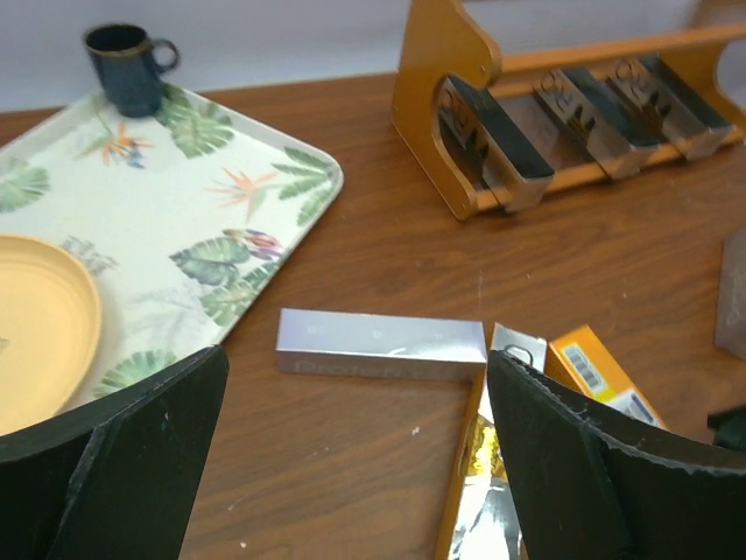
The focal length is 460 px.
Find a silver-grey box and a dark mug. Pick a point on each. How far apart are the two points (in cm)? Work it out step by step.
Silver-grey box: at (319, 343), depth ~ 35.6 cm
Dark mug: at (120, 49), depth ~ 49.2 cm
Gap across the image ~ 38.5 cm
Depth gap = 49.2 - 35.6 = 13.6 cm
Distance = sqrt(gap across the image**2 + depth gap**2) = sqrt(38.5**2 + 13.6**2) = 40.8 cm
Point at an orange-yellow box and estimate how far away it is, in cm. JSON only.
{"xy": [578, 362], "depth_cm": 38.3}
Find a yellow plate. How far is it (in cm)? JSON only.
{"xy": [50, 302], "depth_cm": 37.5}
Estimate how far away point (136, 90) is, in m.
0.492
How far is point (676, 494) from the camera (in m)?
0.055
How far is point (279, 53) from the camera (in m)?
0.594
